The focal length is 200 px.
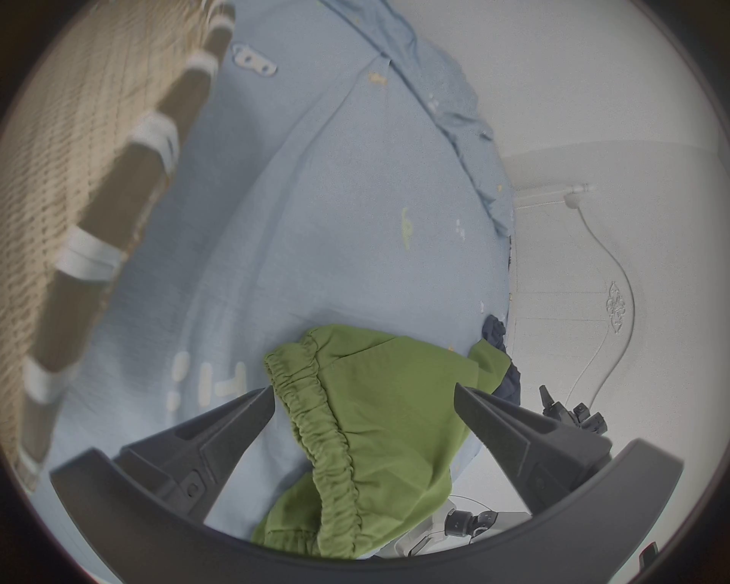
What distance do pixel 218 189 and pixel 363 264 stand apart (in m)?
0.125

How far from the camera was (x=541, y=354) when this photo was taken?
690 millimetres

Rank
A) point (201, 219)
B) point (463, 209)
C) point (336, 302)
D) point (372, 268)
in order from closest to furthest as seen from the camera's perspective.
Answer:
point (201, 219) → point (336, 302) → point (372, 268) → point (463, 209)

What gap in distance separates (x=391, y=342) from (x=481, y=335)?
0.432 m

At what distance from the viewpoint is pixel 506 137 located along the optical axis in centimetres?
101.3

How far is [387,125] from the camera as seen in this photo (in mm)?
209

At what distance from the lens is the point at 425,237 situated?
0.845ft

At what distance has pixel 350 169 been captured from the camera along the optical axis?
6.53 inches

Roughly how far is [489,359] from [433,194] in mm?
342

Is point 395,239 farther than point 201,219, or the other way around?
point 395,239

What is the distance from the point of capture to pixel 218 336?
3.68 inches

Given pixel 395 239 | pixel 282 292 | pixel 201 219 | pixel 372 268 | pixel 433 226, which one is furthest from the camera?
pixel 433 226

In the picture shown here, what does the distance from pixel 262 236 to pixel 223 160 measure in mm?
57

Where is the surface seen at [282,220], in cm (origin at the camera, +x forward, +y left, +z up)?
(12.3, 5.6, 4.9)

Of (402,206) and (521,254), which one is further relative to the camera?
(521,254)

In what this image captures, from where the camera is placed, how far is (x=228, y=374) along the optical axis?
9.6cm

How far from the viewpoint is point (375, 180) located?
190 millimetres

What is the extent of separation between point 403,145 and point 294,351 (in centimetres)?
28.4

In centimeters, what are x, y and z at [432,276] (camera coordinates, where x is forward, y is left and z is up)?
(26.9, -9.5, 2.3)

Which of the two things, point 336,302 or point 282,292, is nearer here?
point 282,292

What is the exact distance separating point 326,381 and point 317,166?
0.532 feet

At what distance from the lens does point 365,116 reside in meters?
0.181

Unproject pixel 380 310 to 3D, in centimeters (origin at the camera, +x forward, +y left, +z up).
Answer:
(19.1, -1.5, -1.7)
